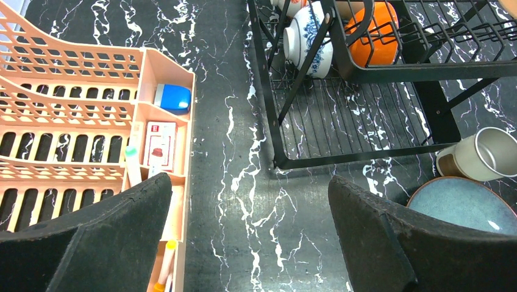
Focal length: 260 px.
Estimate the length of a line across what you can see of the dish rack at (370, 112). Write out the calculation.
Actual size ≈ 31.6 cm
Edges: (261, 84), (489, 84)
Size in pixels = 489 − 261 = 228 px
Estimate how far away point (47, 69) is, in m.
0.377
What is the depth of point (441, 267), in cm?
6.1
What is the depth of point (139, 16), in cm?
47.3
